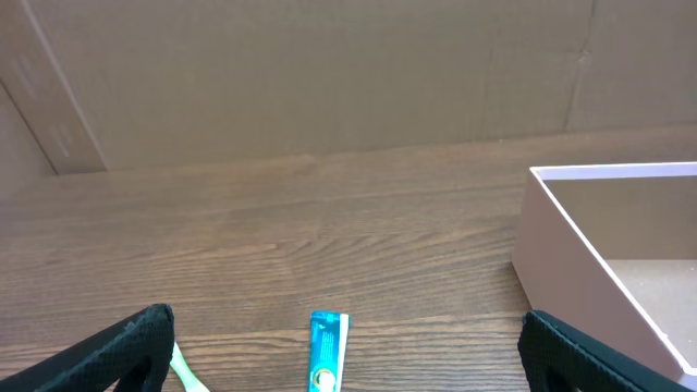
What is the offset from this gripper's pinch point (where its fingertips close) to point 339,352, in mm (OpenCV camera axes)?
(-7, 83, 170)

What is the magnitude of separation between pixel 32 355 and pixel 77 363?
33.8cm

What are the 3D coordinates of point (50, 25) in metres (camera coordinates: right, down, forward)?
(-0.431, -0.247, 0.505)

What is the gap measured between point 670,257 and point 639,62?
1.243 feet

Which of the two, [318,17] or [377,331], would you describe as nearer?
[377,331]

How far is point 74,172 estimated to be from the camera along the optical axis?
630 millimetres

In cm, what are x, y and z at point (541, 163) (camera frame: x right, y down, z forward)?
(28.3, -4.9, 51.8)

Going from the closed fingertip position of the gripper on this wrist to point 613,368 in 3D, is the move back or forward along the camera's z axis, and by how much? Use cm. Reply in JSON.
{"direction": "back", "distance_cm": 3.1}

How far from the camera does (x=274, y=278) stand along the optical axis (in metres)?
0.35

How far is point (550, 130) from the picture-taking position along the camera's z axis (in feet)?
1.98

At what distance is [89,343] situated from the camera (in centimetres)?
6.9

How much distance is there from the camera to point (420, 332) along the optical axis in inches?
11.27

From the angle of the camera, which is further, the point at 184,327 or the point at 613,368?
the point at 184,327

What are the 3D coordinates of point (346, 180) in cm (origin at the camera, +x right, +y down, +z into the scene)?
(-0.4, -2.5, 52.5)

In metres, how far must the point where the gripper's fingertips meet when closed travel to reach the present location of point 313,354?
0.19

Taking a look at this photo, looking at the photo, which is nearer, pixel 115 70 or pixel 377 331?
pixel 377 331

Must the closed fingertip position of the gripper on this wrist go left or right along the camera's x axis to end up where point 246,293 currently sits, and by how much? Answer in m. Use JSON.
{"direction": "left", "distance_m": 0.098}

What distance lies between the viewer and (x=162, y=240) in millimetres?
429

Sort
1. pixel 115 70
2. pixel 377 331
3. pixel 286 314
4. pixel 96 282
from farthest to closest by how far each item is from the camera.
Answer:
1. pixel 115 70
2. pixel 96 282
3. pixel 286 314
4. pixel 377 331

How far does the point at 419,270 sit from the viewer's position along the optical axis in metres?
0.35

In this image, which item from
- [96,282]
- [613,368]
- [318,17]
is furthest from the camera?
[318,17]

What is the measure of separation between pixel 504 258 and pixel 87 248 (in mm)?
480

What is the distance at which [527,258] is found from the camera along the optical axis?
302mm

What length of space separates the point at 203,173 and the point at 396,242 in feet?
1.20

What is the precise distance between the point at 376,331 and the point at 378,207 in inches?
7.46

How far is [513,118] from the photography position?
23.25 inches

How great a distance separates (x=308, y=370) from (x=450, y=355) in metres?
0.11
